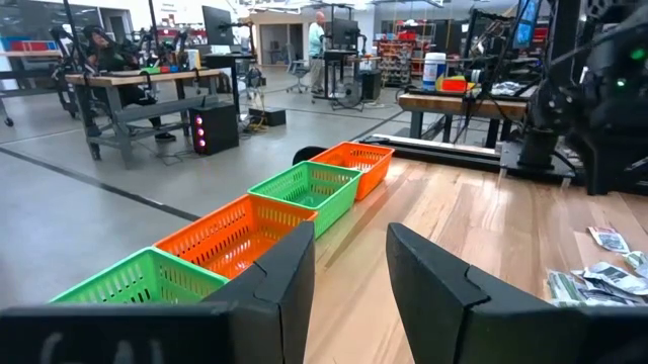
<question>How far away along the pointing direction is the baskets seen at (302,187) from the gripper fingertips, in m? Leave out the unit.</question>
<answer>0.425</answer>
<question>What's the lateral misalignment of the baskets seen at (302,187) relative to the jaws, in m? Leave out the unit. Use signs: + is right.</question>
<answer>-0.051</answer>
